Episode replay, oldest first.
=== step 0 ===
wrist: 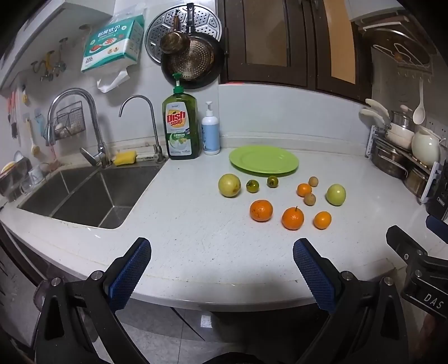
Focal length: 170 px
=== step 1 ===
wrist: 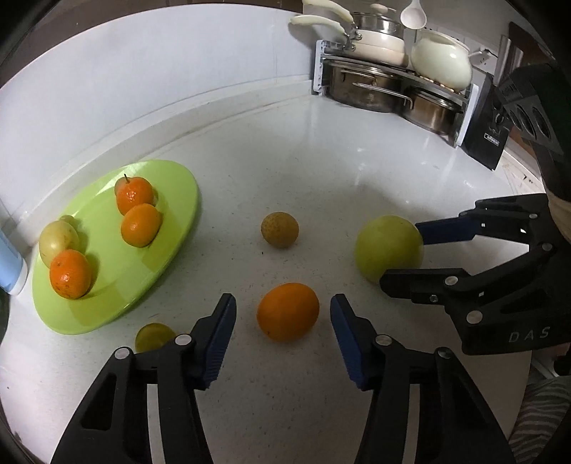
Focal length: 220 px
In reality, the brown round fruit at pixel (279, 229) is 3 cm wide.
